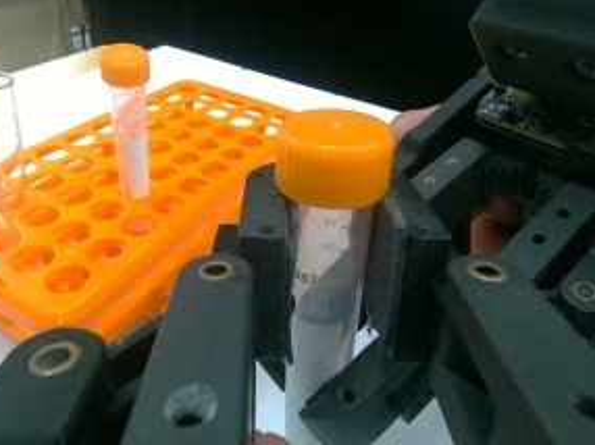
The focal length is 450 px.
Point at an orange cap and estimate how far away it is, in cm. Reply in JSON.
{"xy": [333, 163], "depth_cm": 8.4}
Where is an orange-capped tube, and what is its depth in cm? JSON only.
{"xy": [121, 57], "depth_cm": 19.3}
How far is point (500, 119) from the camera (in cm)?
13.8
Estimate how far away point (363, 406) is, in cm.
9.8
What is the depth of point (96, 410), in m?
0.06
